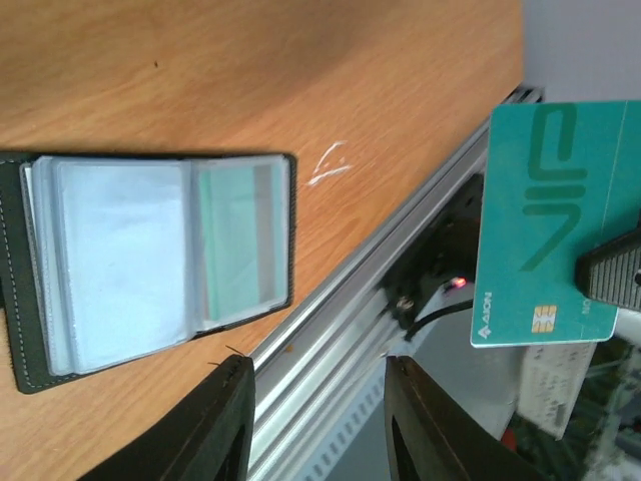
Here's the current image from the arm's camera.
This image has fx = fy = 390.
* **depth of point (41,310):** 162mm
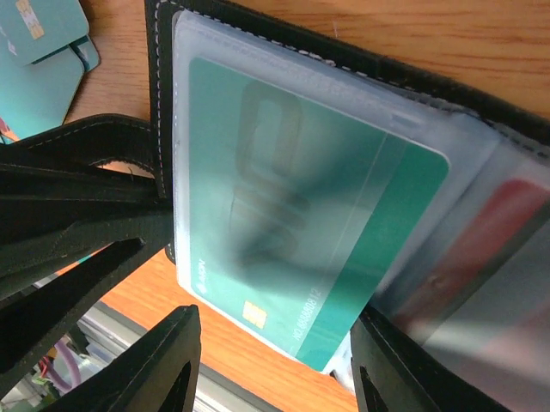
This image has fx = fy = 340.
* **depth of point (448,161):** 56mm
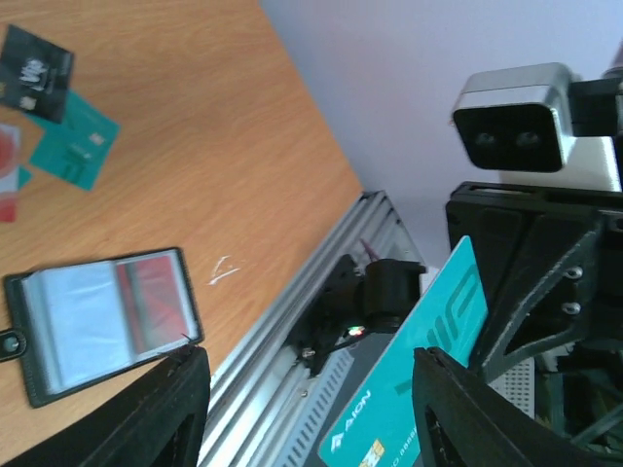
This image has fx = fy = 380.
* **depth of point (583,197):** 181mm
